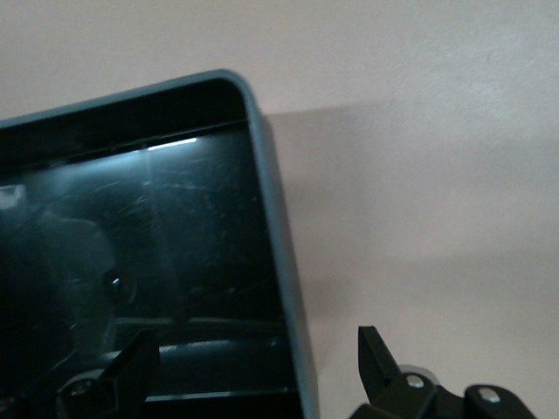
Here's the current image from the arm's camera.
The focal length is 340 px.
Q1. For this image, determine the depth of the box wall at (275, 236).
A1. 19.5 cm.

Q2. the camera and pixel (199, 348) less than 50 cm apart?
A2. Yes.

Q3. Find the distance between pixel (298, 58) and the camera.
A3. 22.8 cm.

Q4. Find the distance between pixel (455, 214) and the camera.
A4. 23.4 cm.

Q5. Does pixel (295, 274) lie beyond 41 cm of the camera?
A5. No.

